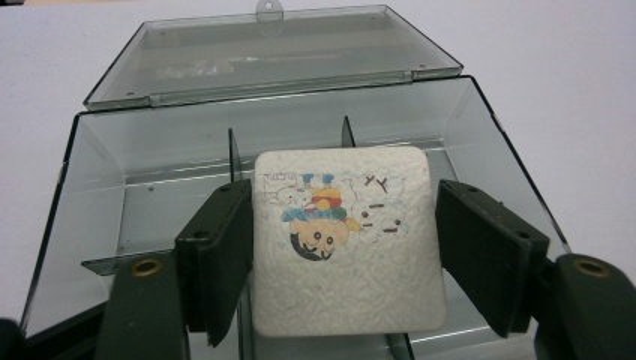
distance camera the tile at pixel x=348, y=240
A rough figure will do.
89 mm

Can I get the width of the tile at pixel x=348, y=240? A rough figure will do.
51 mm

